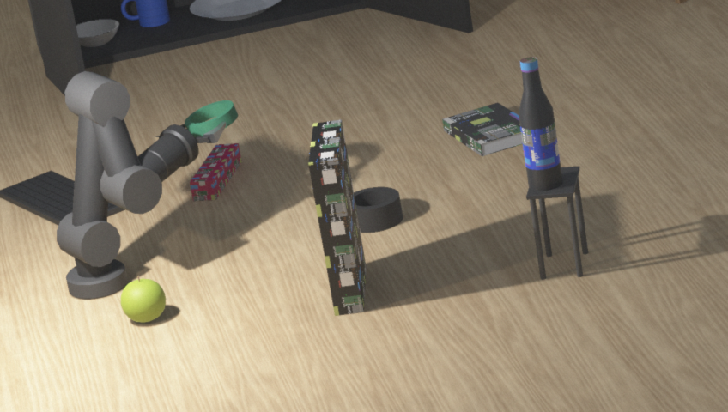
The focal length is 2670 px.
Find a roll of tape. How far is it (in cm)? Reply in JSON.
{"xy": [209, 112], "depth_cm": 503.1}
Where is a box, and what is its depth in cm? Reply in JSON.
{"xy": [215, 172], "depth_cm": 526.2}
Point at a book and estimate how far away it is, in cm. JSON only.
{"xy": [486, 129], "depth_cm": 529.6}
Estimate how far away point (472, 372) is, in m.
4.368
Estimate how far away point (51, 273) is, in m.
5.025
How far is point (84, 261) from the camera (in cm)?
485.4
